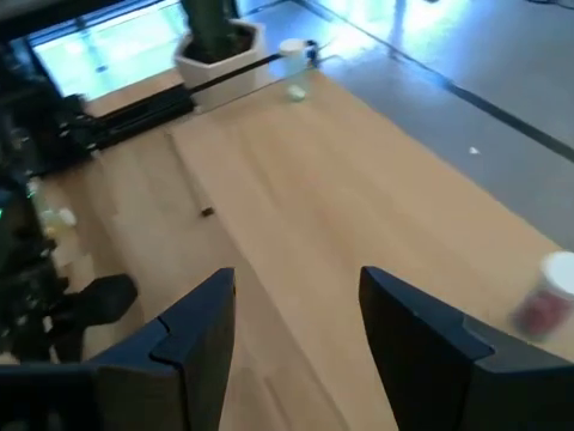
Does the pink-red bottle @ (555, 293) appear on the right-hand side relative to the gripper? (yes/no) Yes.
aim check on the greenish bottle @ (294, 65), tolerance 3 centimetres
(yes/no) No.
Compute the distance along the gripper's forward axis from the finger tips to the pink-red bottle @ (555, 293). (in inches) About 3.0 inches along the axis.
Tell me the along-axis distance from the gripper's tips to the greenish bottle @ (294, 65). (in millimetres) Around 336 millimetres to go.
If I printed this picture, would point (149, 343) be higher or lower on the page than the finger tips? In the picture, point (149, 343) appears lower than the finger tips.
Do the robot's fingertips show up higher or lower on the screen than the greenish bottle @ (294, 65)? In the frame, the robot's fingertips appear lower than the greenish bottle @ (294, 65).
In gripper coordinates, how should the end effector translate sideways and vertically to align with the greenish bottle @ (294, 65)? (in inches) You'd move 0.7 inches to the right and 2.4 inches up.
